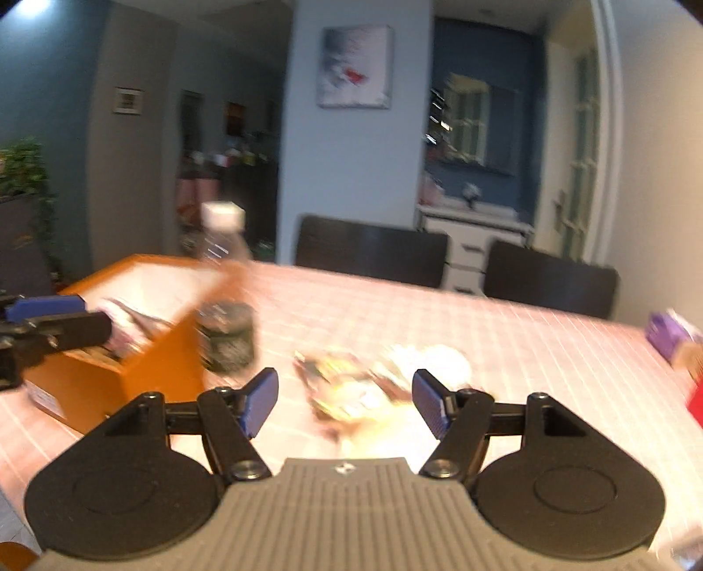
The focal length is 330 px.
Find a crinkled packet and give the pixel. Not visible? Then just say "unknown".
[347, 391]
